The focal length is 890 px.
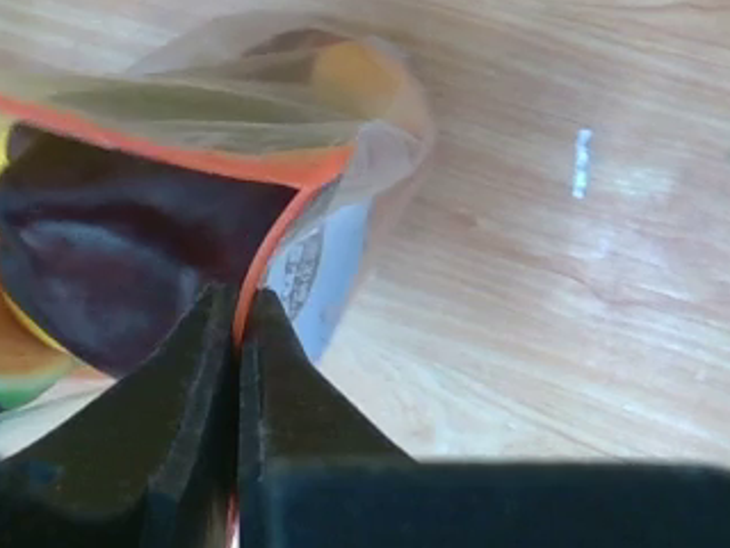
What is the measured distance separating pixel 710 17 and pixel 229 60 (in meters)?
0.179

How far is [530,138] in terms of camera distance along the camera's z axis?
0.338 meters

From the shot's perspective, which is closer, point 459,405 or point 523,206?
point 523,206

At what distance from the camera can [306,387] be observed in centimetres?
10.1

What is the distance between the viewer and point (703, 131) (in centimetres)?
32.8

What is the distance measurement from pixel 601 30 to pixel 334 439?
274mm

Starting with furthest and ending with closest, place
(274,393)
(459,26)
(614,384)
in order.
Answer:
(614,384) > (459,26) > (274,393)

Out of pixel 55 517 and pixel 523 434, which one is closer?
pixel 55 517

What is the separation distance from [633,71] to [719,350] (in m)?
0.109

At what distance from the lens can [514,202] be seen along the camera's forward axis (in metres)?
0.346

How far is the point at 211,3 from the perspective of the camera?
345 millimetres

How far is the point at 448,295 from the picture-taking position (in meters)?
0.359

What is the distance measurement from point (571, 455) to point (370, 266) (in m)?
0.109

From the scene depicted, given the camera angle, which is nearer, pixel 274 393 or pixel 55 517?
pixel 55 517

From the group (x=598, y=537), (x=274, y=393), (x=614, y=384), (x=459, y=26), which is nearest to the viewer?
(x=598, y=537)

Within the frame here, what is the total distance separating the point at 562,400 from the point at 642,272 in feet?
0.195

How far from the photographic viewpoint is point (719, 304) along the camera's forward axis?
34.3cm

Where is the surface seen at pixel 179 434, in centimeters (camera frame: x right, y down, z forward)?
(-1.8, 1.5, 8.6)

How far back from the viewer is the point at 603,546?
0.034 m

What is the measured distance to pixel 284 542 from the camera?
33mm

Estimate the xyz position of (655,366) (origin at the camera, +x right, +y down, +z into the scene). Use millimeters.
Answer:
(110, 34, 353)

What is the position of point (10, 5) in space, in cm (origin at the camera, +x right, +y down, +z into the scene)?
(-15.2, -11.5, 36.0)

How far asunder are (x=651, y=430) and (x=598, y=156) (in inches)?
4.27
